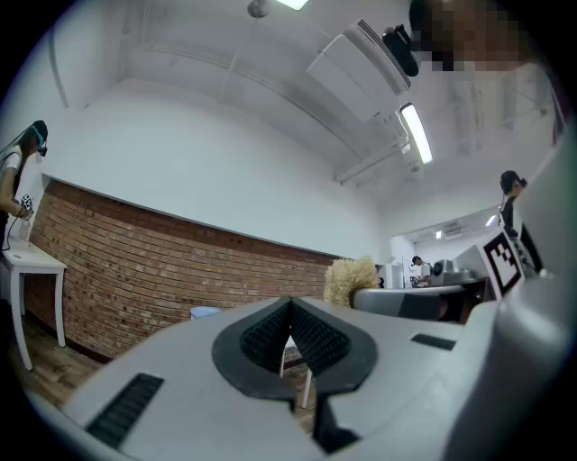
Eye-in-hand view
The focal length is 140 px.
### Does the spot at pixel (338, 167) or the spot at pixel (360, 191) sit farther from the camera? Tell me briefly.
It would be the spot at pixel (360, 191).

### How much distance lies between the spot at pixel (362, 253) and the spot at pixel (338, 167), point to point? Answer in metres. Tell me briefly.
Close to 1.76 metres.

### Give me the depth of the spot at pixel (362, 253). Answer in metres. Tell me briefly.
The depth is 2.35 metres.

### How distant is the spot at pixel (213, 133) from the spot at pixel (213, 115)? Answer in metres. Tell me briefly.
It's about 0.33 metres.

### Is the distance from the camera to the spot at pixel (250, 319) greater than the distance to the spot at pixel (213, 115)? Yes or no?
no

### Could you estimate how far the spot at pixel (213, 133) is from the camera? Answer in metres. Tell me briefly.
I'd estimate 1.19 metres.

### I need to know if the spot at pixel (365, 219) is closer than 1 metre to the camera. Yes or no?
no

